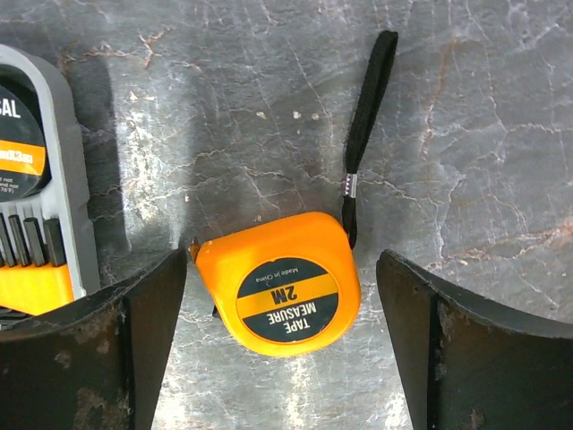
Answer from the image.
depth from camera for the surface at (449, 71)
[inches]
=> Looks like 5.2 in.
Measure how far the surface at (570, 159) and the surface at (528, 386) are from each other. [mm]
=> Somewhere around 128 mm.
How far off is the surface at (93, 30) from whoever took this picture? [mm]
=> It's roughly 120 mm from the lens.
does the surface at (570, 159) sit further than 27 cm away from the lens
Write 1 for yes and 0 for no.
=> 0
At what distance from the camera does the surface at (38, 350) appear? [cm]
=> The depth is 6.0 cm.
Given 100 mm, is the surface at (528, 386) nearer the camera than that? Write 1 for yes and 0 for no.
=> 1
